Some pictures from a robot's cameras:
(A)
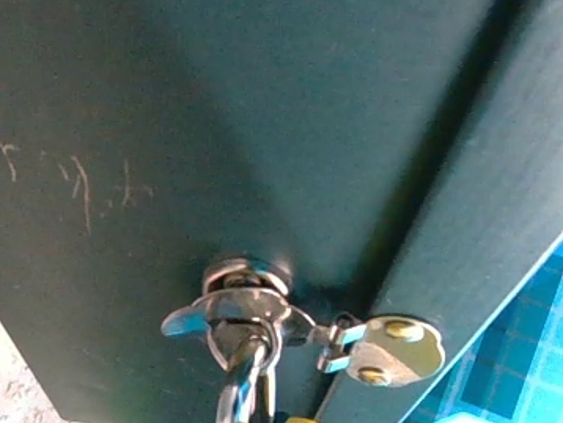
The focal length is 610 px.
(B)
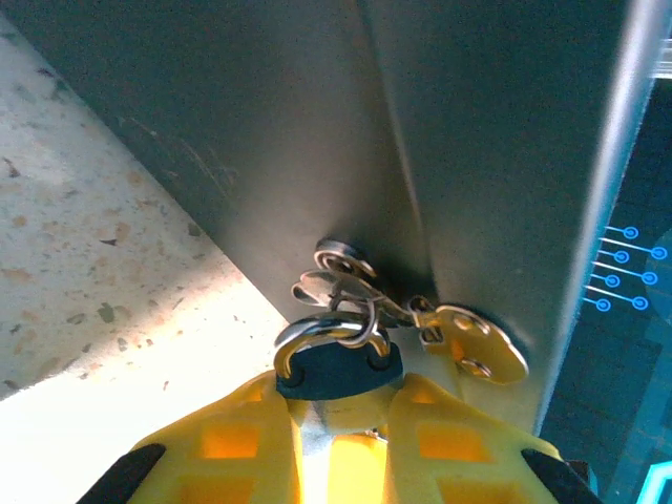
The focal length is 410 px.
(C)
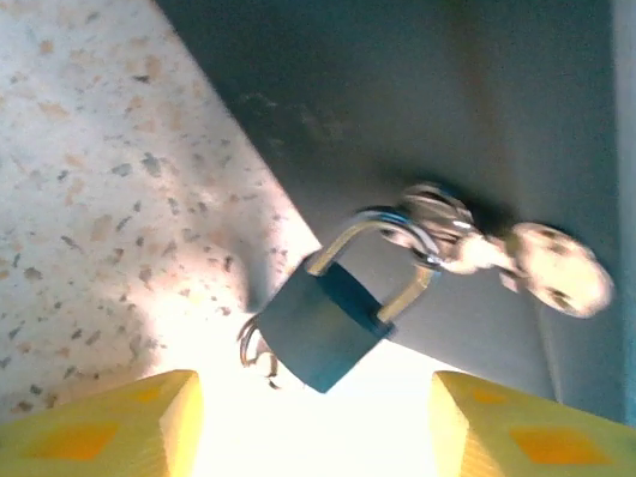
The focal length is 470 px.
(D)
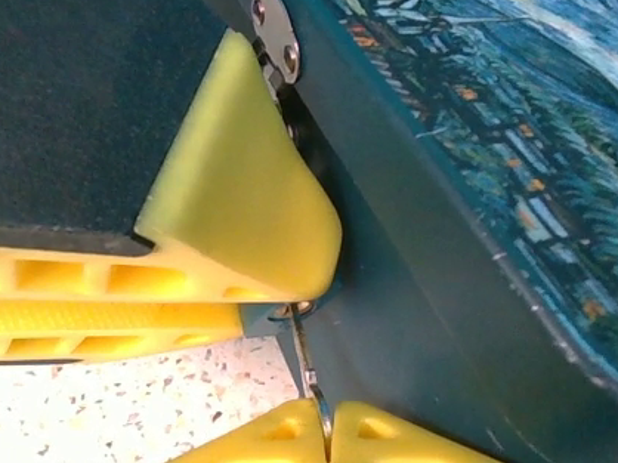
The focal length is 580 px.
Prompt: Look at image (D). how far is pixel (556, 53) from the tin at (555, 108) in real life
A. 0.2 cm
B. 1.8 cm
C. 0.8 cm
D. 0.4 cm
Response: B

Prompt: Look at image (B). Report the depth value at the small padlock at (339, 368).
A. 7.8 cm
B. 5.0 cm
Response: A

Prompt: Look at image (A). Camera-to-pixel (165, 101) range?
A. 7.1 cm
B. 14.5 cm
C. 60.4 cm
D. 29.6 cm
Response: A

